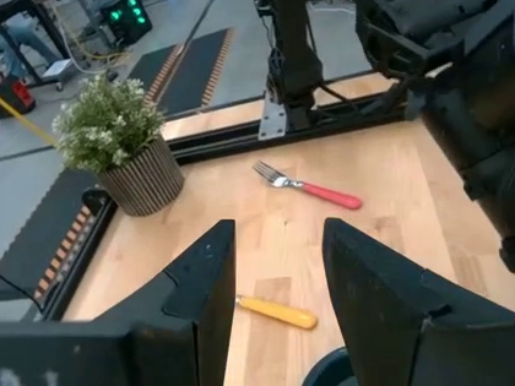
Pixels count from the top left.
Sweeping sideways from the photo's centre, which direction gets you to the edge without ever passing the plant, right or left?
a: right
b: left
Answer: a
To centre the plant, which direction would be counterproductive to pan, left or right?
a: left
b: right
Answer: b
